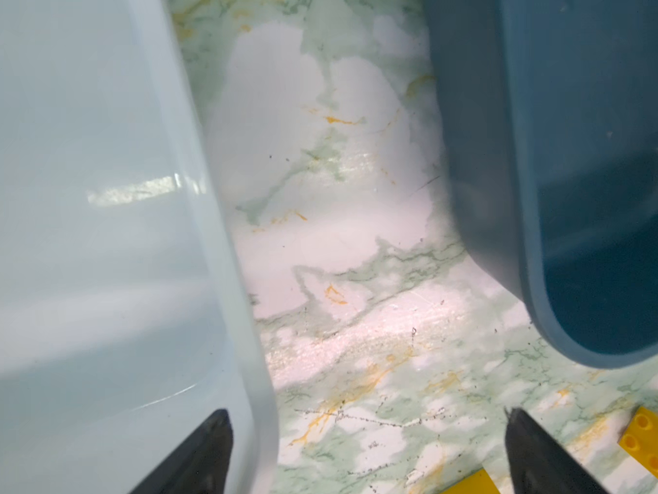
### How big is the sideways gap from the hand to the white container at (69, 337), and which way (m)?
Left by 0.111 m.

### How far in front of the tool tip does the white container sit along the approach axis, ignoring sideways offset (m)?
0.035 m.

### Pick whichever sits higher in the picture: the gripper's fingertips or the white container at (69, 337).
The white container at (69, 337).

